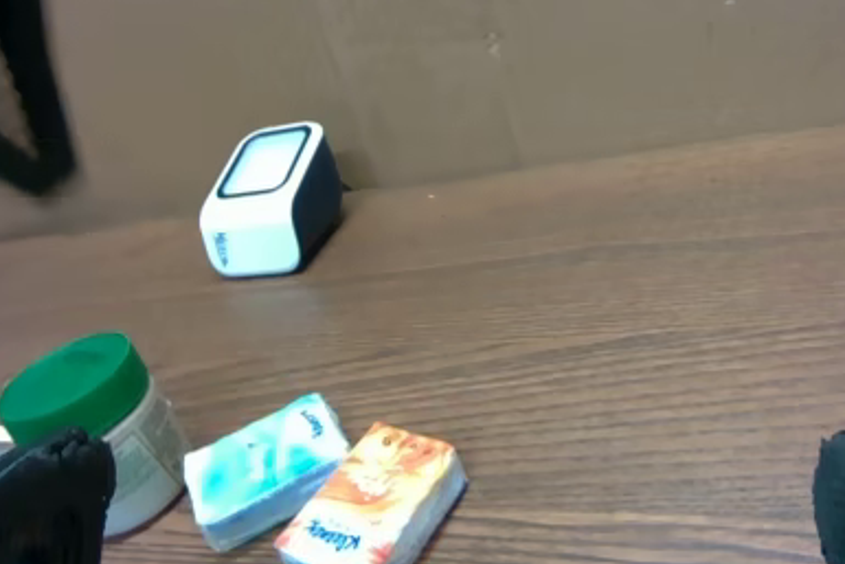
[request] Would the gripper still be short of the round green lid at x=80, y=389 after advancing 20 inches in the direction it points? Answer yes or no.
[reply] No.
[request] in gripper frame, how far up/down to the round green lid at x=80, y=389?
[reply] Down by 6.0 inches.
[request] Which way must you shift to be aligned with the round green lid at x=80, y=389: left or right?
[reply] Left.
